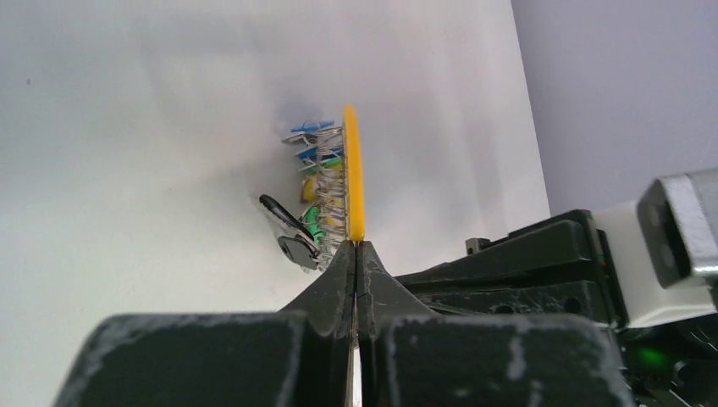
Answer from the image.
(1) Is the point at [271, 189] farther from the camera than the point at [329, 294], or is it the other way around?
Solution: The point at [271, 189].
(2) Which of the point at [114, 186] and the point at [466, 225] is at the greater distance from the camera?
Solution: The point at [466, 225].
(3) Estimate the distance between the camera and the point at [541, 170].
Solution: 658 mm.
